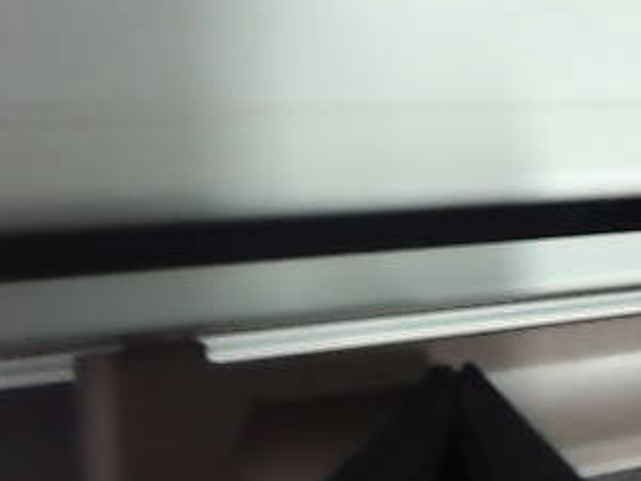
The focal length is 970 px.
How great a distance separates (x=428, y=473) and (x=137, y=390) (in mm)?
45

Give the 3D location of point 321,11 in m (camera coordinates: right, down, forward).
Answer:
(0.000, -0.030, 0.129)

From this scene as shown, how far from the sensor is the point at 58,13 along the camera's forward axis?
0.397 ft

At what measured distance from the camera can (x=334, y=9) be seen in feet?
0.424

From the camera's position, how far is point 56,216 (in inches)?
4.66

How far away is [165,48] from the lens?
0.405 feet

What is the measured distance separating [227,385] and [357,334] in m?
0.018

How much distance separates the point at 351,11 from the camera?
130 mm

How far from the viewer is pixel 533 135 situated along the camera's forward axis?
0.133 metres

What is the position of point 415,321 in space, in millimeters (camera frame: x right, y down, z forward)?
(13, 11, 136)

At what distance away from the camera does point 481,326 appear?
13.9 centimetres

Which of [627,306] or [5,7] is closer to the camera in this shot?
[5,7]

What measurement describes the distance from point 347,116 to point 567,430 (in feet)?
0.194

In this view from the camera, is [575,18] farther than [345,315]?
Yes

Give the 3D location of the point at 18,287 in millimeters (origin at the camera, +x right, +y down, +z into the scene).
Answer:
(-32, 5, 109)

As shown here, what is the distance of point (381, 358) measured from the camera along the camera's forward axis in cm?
13.8

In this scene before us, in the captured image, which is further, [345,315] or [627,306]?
[627,306]

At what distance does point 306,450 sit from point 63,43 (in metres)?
0.061

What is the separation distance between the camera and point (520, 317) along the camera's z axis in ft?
0.468

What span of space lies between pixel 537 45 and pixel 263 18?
0.129ft

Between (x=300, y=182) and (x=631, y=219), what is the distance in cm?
5.1
